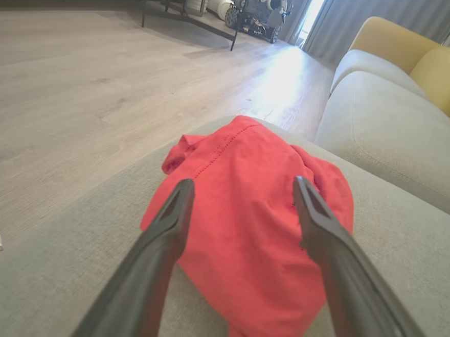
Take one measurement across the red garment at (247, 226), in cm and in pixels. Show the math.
Physical size ≈ 12.9 cm
Opposite edges: (206, 299), (293, 145)
Apparent size = √((293 − 206)² + (299 − 145)²) = 177 px
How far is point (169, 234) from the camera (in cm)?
7.5
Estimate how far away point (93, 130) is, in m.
0.81
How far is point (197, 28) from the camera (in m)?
2.34
